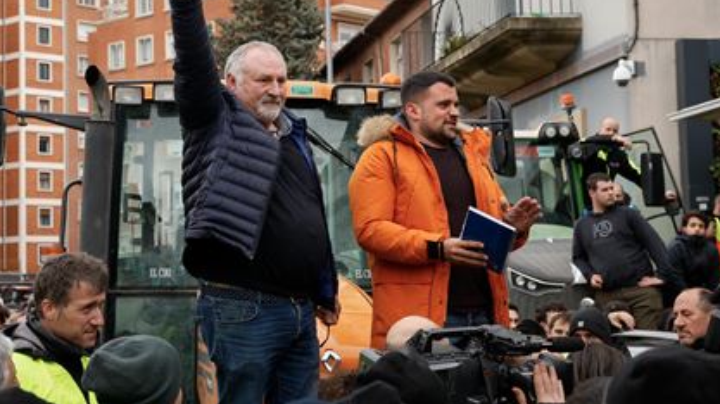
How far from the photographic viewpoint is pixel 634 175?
14.8m

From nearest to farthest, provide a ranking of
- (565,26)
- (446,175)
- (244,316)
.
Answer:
(244,316)
(446,175)
(565,26)

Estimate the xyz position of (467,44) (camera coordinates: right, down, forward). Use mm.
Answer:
(1700, -2510, 23841)

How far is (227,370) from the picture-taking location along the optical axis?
5.95 metres

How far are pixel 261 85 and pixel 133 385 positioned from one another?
5.96 feet

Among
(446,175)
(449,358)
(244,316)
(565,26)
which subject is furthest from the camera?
(565,26)

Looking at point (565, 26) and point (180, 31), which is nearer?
point (180, 31)

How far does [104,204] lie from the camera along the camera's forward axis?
10.4 m

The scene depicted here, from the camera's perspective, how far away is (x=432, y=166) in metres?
7.02

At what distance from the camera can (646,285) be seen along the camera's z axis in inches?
465

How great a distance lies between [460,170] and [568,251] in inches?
298

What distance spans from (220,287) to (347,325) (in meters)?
2.97

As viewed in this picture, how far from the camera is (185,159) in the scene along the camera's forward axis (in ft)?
20.0

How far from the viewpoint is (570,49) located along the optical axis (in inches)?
863

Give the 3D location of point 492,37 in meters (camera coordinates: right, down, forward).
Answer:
(1.97, -2.44, 22.25)

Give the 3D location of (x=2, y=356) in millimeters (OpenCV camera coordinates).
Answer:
(-1336, 578, 5583)

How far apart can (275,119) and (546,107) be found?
58.2 feet

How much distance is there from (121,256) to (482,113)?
17658 mm

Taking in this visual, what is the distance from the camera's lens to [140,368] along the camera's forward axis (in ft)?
15.3

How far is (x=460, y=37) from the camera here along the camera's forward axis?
25352mm

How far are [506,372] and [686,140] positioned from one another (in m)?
14.1

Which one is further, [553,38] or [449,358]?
[553,38]
